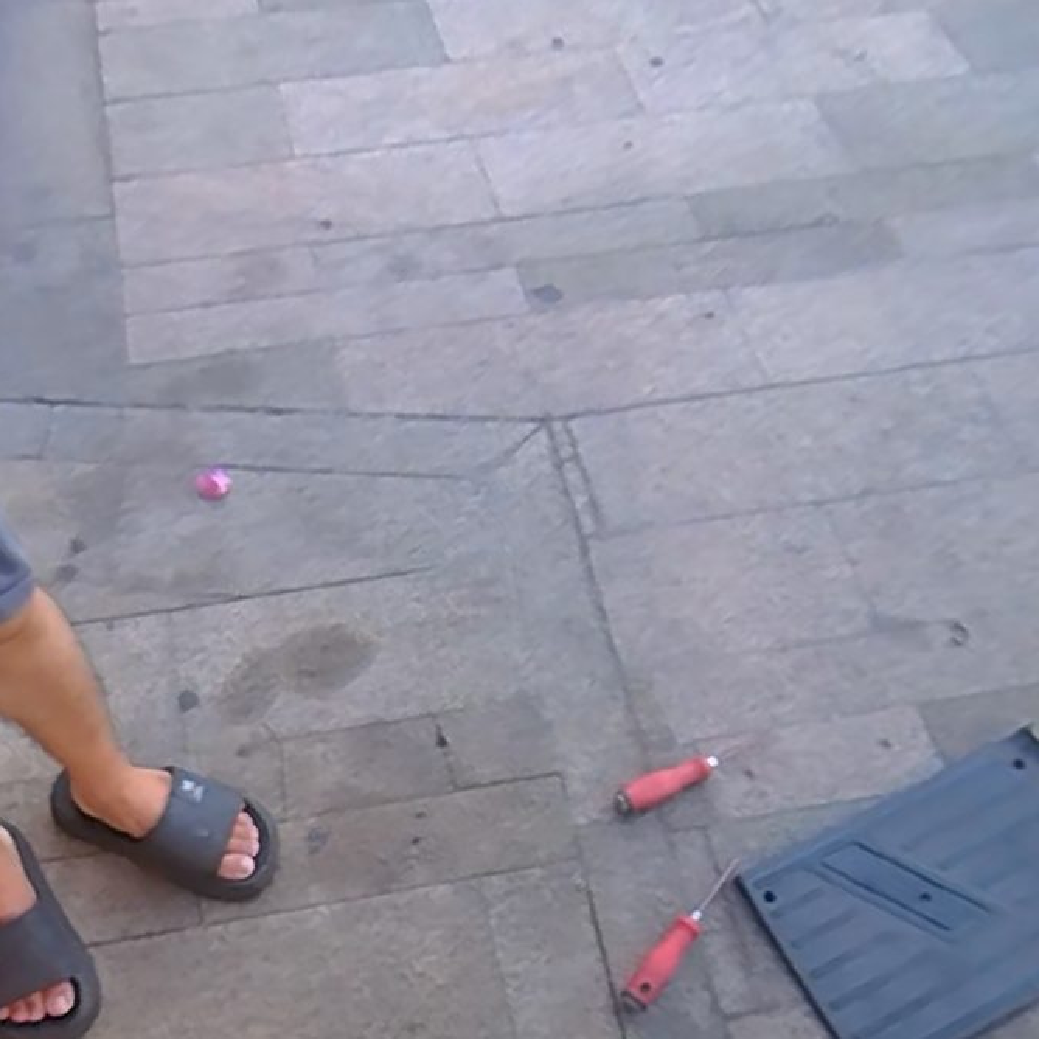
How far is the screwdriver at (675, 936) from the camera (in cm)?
106.4
